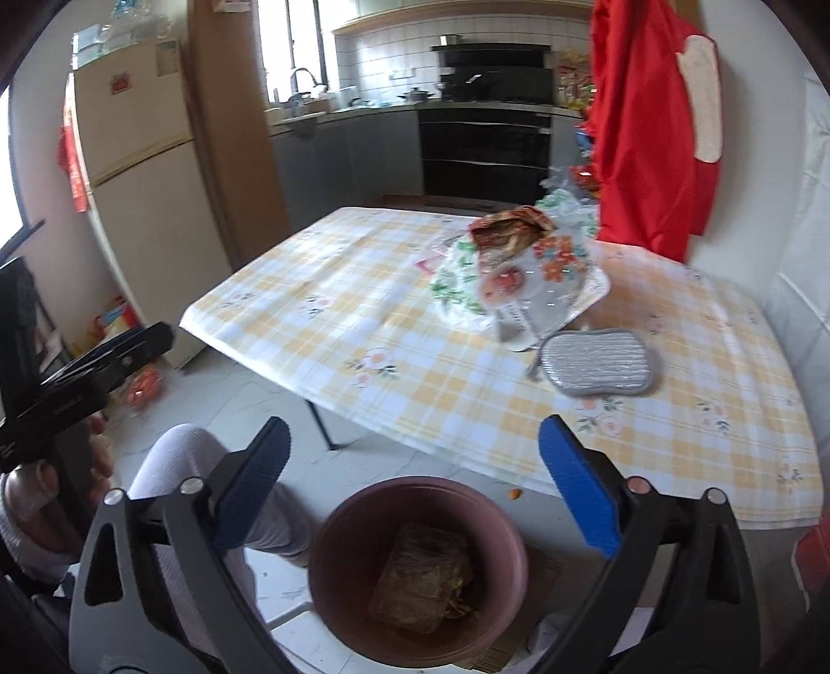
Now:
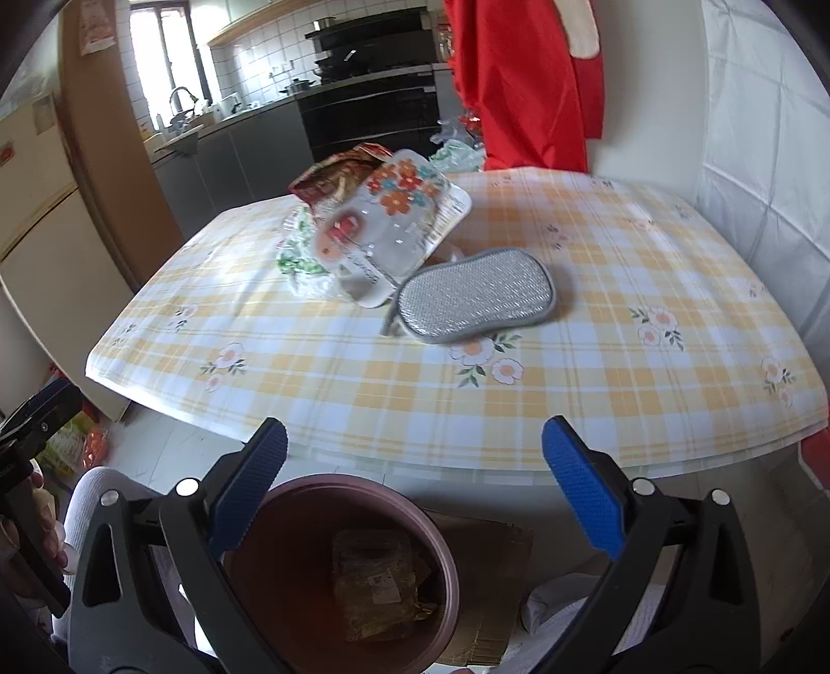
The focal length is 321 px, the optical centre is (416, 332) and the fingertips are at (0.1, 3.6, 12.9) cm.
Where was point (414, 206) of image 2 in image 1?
[565, 278]
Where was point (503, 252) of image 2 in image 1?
[620, 333]
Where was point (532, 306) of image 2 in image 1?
[635, 381]
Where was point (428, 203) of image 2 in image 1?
[576, 278]
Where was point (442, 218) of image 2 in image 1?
[585, 293]
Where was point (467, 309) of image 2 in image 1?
[591, 373]
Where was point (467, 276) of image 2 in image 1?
[594, 346]
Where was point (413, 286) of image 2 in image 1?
[554, 344]
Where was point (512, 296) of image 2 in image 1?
[623, 370]
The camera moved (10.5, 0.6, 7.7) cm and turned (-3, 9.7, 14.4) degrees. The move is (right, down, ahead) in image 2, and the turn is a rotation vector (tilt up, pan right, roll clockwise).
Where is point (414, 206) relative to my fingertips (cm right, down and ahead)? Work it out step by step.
In image 1: (565, 278)
Lens distortion: too large to triangulate
Depth by eye ≈ 32.6 cm
Right of the camera ≈ -0.2 cm
Down from the camera ≈ -13.5 cm
From the fingertips = (right, down, depth) - fingertips = (-0.2, -13.5, 32.6) - (0.1, 3.6, 12.9) = (-0.3, -17.1, 19.7) cm
Is that point where the fingertips would close? no
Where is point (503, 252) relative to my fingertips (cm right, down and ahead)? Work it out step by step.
In image 1: (620, 333)
Lens distortion: too large to triangulate
Depth by eye ≈ 31.9 cm
Right of the camera ≈ 9.1 cm
Down from the camera ≈ -8.3 cm
From the fingertips = (right, down, depth) - fingertips = (9.1, -8.3, 31.9) - (0.1, 3.6, 12.9) = (9.0, -11.9, 19.0) cm
Is that point where the fingertips would close? no
